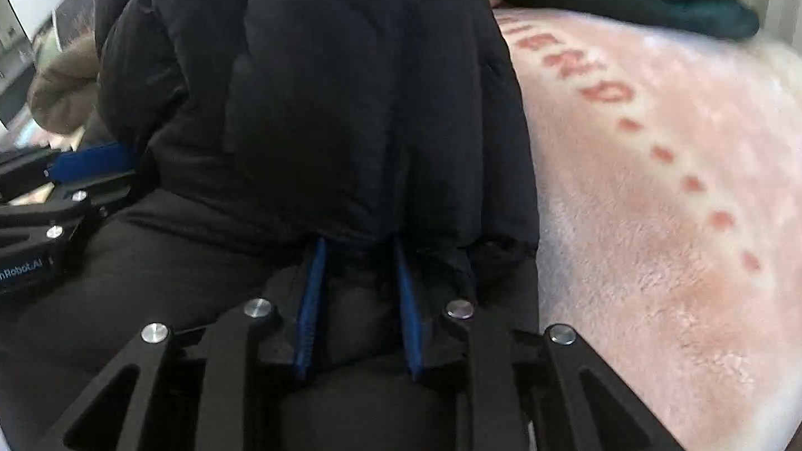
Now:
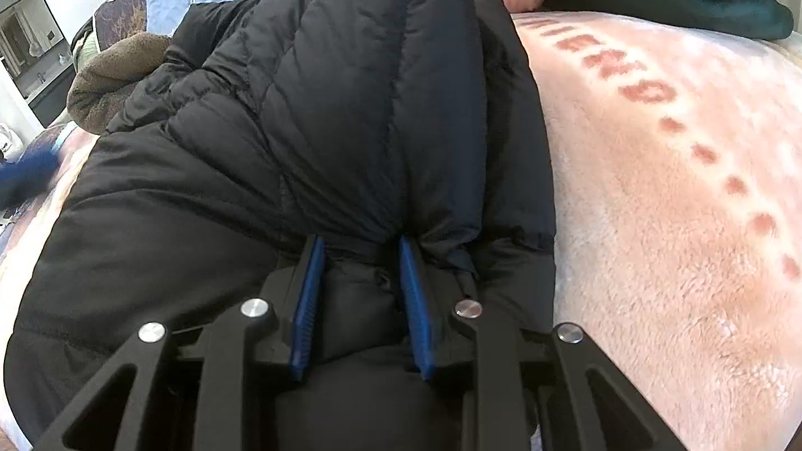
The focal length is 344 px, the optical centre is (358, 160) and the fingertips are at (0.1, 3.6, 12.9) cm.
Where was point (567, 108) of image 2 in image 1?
[527, 108]
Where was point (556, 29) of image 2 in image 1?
[516, 27]
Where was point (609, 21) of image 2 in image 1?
[569, 20]
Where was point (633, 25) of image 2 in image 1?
[594, 25]
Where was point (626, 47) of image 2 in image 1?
[586, 46]
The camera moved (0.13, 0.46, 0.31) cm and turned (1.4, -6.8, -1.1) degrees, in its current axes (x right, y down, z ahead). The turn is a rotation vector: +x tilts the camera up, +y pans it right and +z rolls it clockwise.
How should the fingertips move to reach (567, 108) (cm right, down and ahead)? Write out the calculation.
Same point in image 1: (527, 108)
Lens distortion: too large to triangulate
Estimated depth ≈ 13.7 cm
Right of the camera ≈ 9.7 cm
Down from the camera ≈ -2.4 cm
From the fingertips = (right, down, depth) − fingertips = (9.7, -2.4, 13.7) − (0.1, 3.6, 12.9) = (9.6, -6.0, 0.8) cm
Between the fingers? no
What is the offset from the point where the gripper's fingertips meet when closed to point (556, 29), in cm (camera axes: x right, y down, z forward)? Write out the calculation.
Same point in image 1: (516, 27)
Lens distortion: too large to triangulate
Estimated depth ≈ 19.6 cm
Right of the camera ≈ 13.7 cm
Down from the camera ≈ -9.1 cm
From the fingertips = (right, down, depth) − fingertips = (13.7, -9.1, 19.6) − (0.1, 3.6, 12.9) = (13.6, -12.7, 6.7) cm
Between the fingers? no
